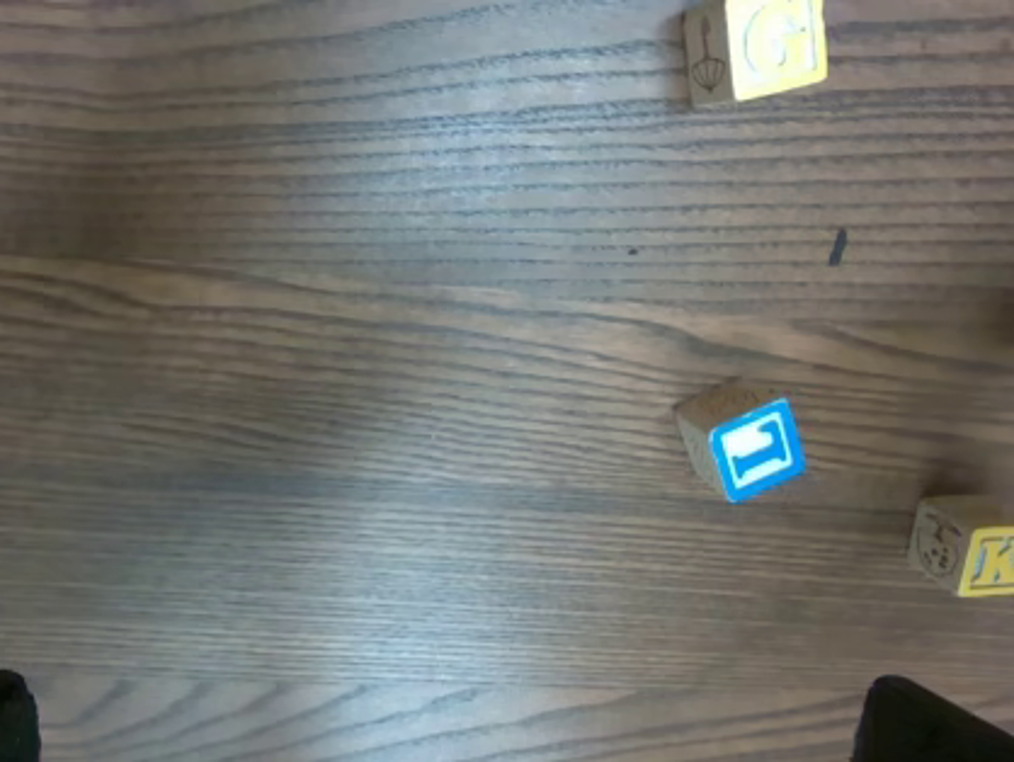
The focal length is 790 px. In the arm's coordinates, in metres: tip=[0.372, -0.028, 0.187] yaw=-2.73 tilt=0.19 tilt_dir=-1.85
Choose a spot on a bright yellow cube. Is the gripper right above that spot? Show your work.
Bright yellow cube: at (753, 47)
Spot straight below the gripper: (365, 366)
Gap right in the picture ≈ 0.116 m
Gap up in the picture ≈ 0.103 m
Picture right, in the arm's axes = (cos(yaw), sin(yaw)) = (cos(-2.73), sin(-2.73)) = (-0.916, -0.400)
Picture up, in the arm's axes = (-sin(yaw), cos(yaw)) = (0.400, -0.916)
Move = gap right * picture right + gap up * picture up = 0.116 * (-0.916, -0.400) + 0.103 * (0.400, -0.916) = (-0.065, -0.141) m
New position = tip + move = (0.372, -0.028) + (-0.065, -0.141) = (0.307, -0.169) m
Length of the move = sqrt((-0.065)^2 + (-0.141)^2) = 0.155 m
Lined up (within 0.02 m)? 0.155 >= 0.02, so no
